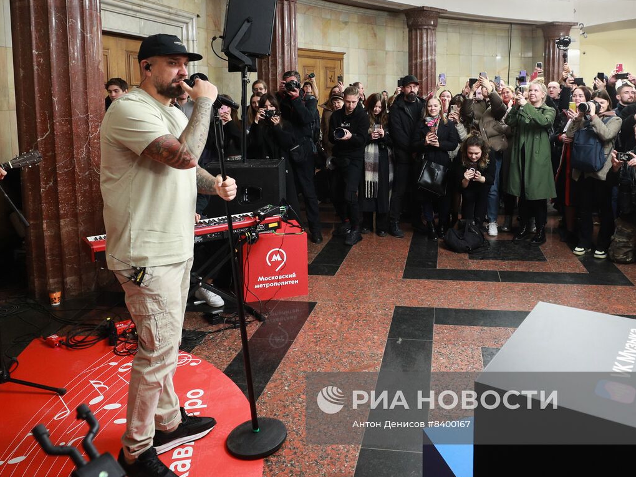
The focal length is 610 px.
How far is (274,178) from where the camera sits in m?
4.82

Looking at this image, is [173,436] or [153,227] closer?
[153,227]

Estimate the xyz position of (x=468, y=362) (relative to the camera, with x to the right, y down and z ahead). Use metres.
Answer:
(0.87, 0.72, 3.58)

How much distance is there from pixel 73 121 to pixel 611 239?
198 inches

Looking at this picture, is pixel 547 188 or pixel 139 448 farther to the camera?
pixel 547 188

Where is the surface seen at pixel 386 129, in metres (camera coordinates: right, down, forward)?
(0.80, -1.28, 7.11)

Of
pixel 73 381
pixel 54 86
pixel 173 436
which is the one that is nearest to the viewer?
pixel 173 436

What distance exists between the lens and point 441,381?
3.32 meters

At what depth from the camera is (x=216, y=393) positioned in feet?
10.5

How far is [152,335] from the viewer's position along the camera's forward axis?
7.60 ft

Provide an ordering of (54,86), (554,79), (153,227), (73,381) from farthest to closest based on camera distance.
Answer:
(554,79), (54,86), (73,381), (153,227)

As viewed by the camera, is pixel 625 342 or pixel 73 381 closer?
pixel 625 342

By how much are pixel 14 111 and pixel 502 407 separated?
588 cm

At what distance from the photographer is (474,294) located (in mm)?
4874

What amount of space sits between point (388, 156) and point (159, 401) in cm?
501

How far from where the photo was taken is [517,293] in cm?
490

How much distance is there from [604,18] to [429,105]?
421 inches

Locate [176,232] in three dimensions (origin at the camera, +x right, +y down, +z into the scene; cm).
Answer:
(-54, -2, 232)

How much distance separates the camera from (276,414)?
9.75ft

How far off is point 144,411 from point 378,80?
11.3 m

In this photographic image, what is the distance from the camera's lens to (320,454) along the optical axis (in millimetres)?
2636

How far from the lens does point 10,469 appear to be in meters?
2.56

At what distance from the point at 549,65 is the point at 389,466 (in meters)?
14.1
